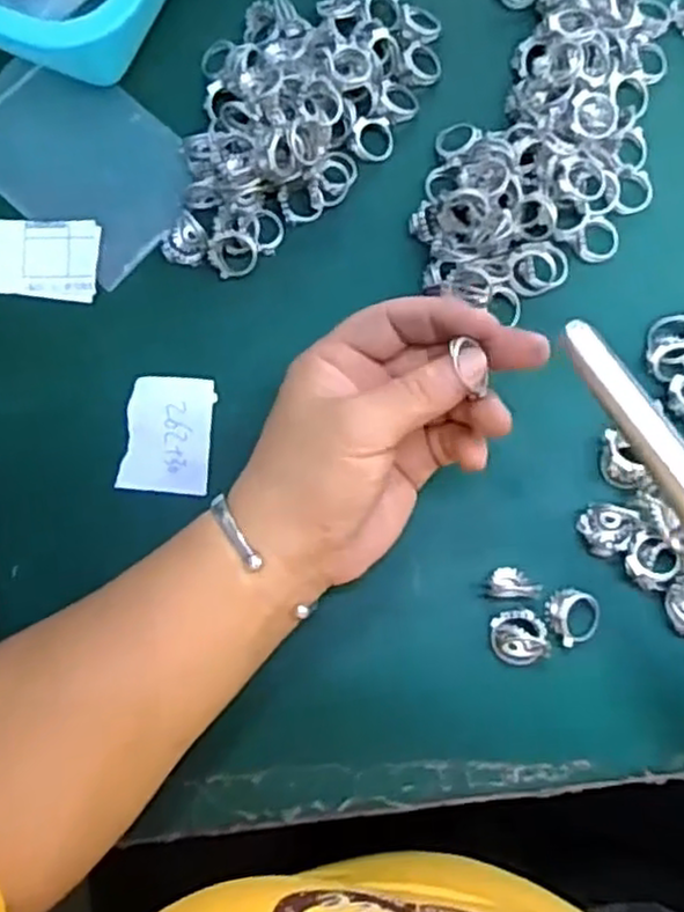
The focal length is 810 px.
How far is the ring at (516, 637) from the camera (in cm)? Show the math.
Opposite edges: (488, 637), (549, 637)
Actual size ≈ 2.6 cm
Size in pixels = 549 - 488 = 61 px
Depth = focal length · actual size / size in pixels = 810 · 2.6 / 61 = 34.5 cm
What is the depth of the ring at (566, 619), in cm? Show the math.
Opposite edges: (570, 588), (570, 648)
Actual size ≈ 2.5 cm
Size in pixels = 648 - 588 = 60 px
Depth = focal length · actual size / size in pixels = 810 · 2.5 / 60 = 33.8 cm
